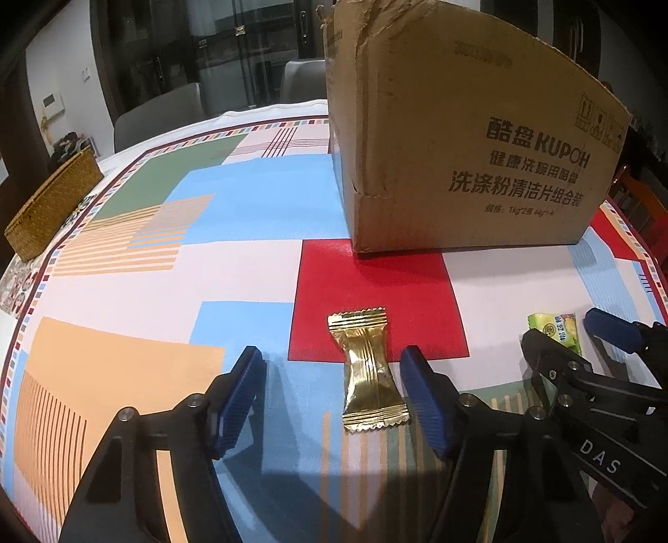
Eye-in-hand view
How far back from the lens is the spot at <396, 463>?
Depth: 0.091m.
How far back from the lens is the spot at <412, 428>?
Depth: 0.101m.
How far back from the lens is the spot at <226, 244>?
Depth: 0.181m.
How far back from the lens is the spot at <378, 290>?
Depth: 0.150m.
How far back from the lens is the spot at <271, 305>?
Depth: 0.146m.
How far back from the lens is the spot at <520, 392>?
Depth: 0.102m.
